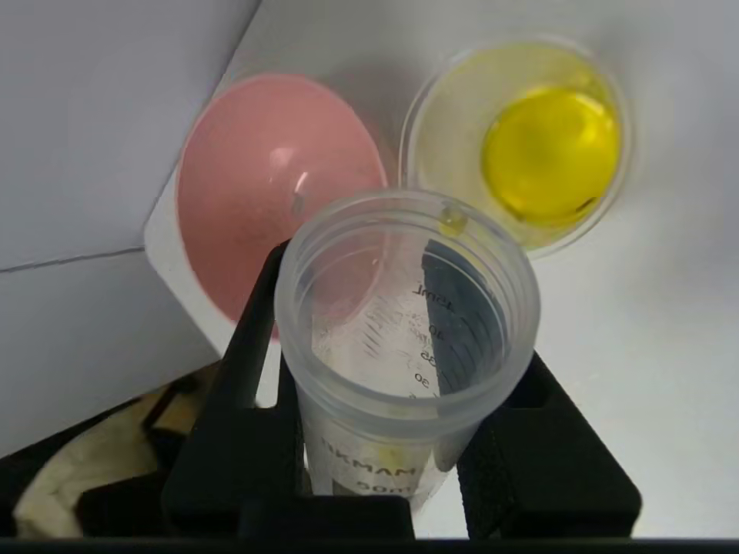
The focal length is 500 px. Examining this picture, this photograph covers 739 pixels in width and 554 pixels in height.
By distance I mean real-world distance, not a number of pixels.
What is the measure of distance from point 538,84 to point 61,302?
41.0 cm

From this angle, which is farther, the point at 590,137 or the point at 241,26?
the point at 241,26

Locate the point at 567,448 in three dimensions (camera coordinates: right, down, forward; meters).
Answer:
(0.028, 0.025, 0.074)

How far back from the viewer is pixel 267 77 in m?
0.255

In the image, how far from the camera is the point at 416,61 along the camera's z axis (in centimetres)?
29.6

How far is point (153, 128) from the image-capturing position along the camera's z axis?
13.72 inches

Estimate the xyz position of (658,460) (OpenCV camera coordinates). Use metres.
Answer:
(0.155, 0.099, 0.282)

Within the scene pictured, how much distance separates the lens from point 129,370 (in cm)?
64.4

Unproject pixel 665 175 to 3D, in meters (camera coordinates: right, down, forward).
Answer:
(0.144, -0.050, 0.255)

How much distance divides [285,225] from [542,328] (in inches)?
6.98

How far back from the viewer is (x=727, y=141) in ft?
0.795

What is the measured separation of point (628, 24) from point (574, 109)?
0.044m

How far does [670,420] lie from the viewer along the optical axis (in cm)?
27.6

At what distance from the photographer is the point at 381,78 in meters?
0.308

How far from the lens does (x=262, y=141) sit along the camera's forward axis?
309 mm

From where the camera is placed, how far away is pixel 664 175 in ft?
0.840

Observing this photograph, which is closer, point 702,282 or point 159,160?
point 702,282

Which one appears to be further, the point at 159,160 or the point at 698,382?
the point at 159,160

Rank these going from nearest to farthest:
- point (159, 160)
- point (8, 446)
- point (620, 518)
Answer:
1. point (620, 518)
2. point (159, 160)
3. point (8, 446)

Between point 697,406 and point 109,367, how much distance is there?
58.7 centimetres

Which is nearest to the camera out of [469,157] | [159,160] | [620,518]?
[620,518]

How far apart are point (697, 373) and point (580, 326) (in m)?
0.057

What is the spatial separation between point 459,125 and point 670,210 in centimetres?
11.6
